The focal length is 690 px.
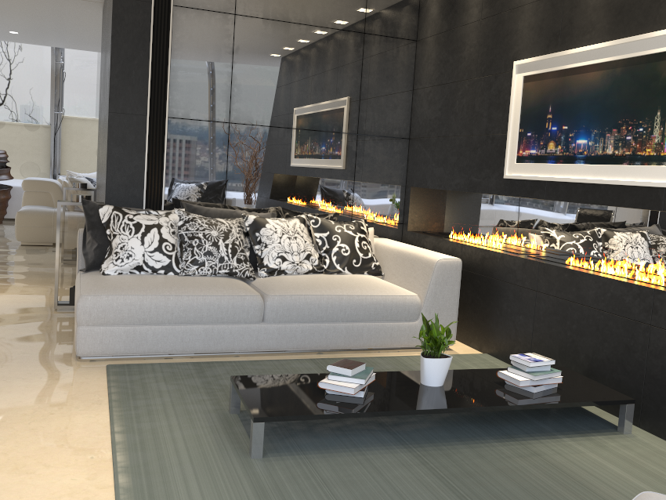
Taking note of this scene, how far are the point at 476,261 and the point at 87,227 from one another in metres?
2.86

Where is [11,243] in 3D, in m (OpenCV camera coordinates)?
(-4.32, -0.09, 9.37)

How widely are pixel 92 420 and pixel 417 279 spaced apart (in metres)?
2.61

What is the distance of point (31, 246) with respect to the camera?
919cm

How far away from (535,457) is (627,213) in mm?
1830

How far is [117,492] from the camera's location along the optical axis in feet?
8.56

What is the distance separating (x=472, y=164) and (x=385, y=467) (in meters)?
2.91

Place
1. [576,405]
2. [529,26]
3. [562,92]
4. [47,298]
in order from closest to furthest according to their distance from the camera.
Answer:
[576,405], [562,92], [529,26], [47,298]

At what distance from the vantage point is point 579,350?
4.13 m

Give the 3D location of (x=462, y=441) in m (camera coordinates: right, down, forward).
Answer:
(0.62, 0.91, 3.33)

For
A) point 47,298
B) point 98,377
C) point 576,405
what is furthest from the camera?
point 47,298

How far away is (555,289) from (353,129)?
250cm

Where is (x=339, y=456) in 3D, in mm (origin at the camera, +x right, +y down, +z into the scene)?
(29, 903, 3063)

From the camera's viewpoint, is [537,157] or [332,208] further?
[332,208]

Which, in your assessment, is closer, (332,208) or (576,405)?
(576,405)

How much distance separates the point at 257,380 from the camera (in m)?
3.47

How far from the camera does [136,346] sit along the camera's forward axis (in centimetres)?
432

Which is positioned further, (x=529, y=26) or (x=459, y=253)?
(x=459, y=253)

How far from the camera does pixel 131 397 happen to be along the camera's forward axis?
3.64 metres

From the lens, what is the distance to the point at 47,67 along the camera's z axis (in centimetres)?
1207

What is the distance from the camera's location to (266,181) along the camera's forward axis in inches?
232

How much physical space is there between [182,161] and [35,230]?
447 centimetres

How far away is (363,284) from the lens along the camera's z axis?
502 cm
